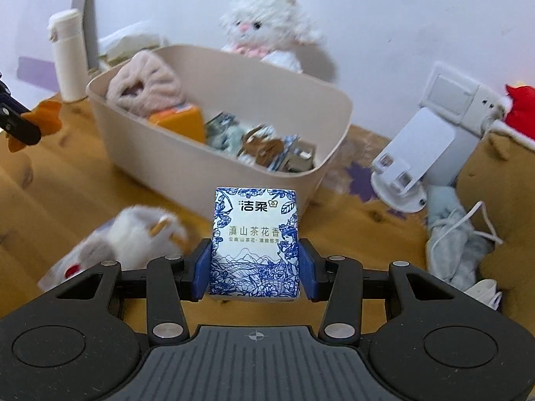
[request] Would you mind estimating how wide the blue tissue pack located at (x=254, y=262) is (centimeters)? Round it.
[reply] The blue tissue pack located at (x=254, y=262): about 4 centimeters.
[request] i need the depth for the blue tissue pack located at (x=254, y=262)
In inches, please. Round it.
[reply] Looks like 5 inches.
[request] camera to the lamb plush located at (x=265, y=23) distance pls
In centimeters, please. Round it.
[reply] About 37 centimeters.
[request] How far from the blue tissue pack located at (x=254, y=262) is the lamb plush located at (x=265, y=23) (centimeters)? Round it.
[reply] About 36 centimeters.
